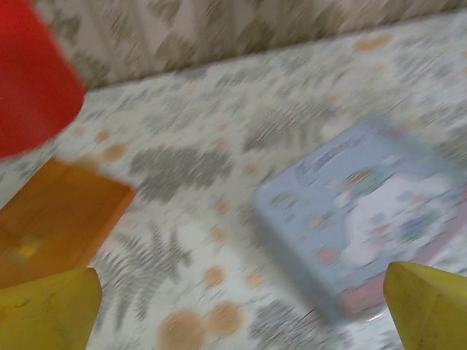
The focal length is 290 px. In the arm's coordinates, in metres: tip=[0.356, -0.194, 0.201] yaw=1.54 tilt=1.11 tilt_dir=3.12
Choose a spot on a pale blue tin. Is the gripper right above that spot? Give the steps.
Pale blue tin: pixel (364, 211)
Where the gripper would land: (246, 348)
Gap right in the picture: about 0.100 m
Gap up in the picture: about 0.088 m
Picture right, in the arm's axes = (cos(yaw), sin(yaw)) = (cos(1.54), sin(1.54)) = (0.031, 1.000)
Picture up, in the arm's axes = (-sin(yaw), cos(yaw)) = (-1.000, 0.031)
Move = gap right * picture right + gap up * picture up = 0.100 * (0.031, 1.000) + 0.088 * (-1.000, 0.031) = (-0.085, 0.103) m
New position = tip + move = (0.356, -0.194) + (-0.085, 0.103) = (0.271, -0.091) m
Distance to move = sqrt((-0.085)^2 + 0.103^2) = 0.134 m
Lined up (within 0.02 m)? 0.134 >= 0.02, so no
